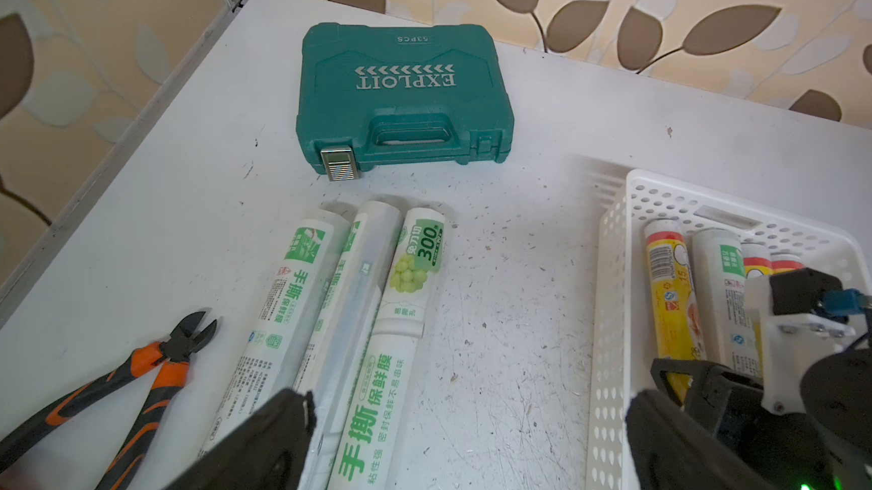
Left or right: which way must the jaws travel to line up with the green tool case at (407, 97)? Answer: left
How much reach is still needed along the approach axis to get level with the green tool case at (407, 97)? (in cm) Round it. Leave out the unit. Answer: 34
